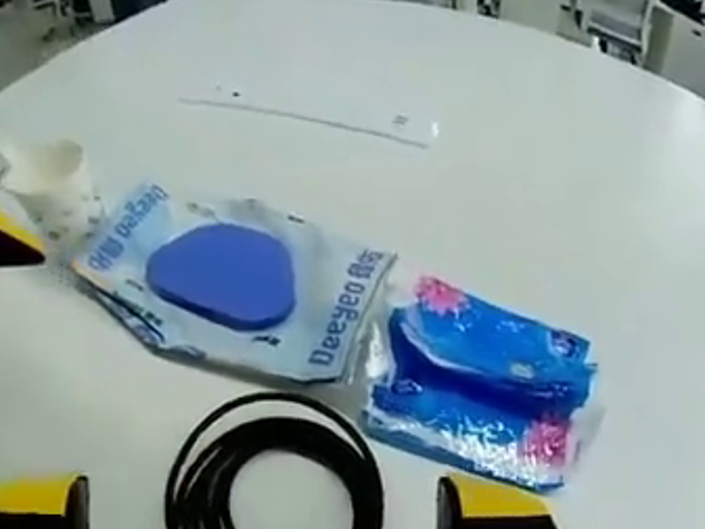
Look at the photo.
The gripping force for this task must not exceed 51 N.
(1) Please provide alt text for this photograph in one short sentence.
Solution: Two packets, a cup, a thin strip and a coil rest on a white table.
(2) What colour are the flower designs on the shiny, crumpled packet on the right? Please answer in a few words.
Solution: They are pink.
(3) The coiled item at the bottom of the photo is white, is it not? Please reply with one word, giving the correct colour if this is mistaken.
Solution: Black
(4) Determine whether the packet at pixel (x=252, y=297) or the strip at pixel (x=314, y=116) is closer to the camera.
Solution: packet
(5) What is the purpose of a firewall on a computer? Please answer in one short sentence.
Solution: A firewall monitors network traffic and blocks unauthorised connections.
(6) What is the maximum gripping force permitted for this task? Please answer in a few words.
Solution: 51 N
